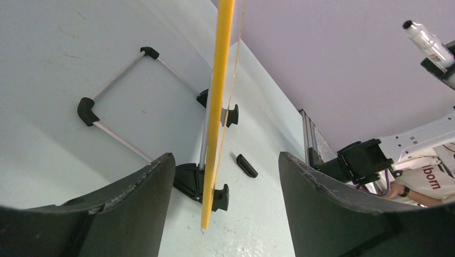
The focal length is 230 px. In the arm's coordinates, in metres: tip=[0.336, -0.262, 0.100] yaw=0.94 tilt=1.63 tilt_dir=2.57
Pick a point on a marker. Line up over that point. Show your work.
Marker: pixel (430, 51)
Where the gripper would land: (145, 208)
Gap right in the image ≈ 0.063 m
Gap up in the image ≈ 0.052 m
Image right, in the arm's axes = (cos(yaw), sin(yaw)) = (cos(0.94), sin(0.94)) = (0.590, 0.808)
Image up, in the arm's axes = (-sin(yaw), cos(yaw)) = (-0.808, 0.590)
Move = gap right × image right + gap up × image up = 0.063 × (0.590, 0.808) + 0.052 × (-0.808, 0.590) = (-0.005, 0.082) m
Goal = tip + move = (0.336, -0.262) + (-0.005, 0.082) = (0.331, -0.180) m
Length of the move = √((-0.005)² + 0.082²) = 0.082 m
Lined up before moving (within 0.02 m)? 0.082 ≥ 0.02, so no
